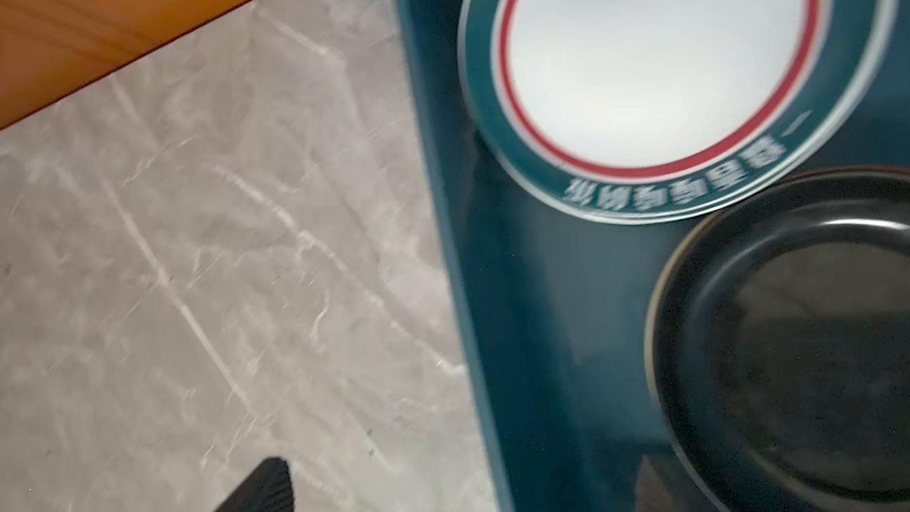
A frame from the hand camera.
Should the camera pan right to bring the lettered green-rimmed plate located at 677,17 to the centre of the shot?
Yes
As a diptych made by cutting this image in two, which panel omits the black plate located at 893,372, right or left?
Left
